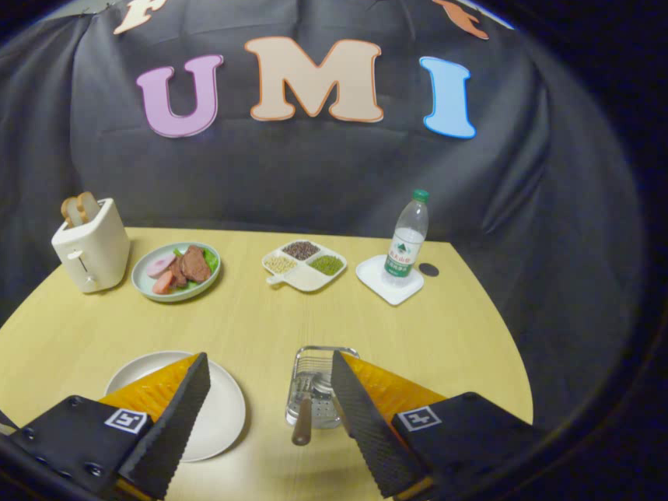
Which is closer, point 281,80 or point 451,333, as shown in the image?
point 451,333

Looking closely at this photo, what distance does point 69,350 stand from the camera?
0.240 m

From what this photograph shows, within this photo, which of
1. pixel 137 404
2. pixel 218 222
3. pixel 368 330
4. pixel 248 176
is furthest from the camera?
pixel 218 222

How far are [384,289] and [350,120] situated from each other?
0.513 meters

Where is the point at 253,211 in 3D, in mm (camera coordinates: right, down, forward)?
(-252, -145, 772)

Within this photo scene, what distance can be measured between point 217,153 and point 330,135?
336 millimetres

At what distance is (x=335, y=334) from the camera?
0.416m

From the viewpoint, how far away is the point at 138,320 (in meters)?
0.365

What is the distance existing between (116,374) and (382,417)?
385mm

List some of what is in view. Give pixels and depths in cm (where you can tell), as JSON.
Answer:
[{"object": "white plate", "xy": [225, 412], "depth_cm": 24.8}, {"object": "brown handle", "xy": [302, 425]}, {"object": "wire cutlery holder", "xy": [313, 373]}]

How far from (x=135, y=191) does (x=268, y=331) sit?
762mm

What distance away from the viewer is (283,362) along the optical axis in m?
0.351

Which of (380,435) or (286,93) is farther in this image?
(286,93)

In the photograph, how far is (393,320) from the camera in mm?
455

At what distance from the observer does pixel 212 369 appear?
0.975 feet

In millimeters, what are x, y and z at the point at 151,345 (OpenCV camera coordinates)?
(-304, 190, 325)

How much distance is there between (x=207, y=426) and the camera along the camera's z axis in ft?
0.735

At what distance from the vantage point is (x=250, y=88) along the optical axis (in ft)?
1.788
